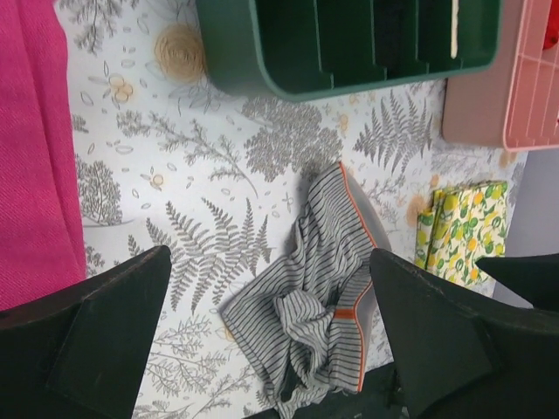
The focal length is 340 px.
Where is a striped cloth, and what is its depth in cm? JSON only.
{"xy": [300, 322], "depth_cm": 33.8}
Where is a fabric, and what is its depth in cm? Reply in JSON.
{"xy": [41, 236], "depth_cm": 19.3}
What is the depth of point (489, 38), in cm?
35.0
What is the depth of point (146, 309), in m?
0.122
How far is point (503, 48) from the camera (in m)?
0.387
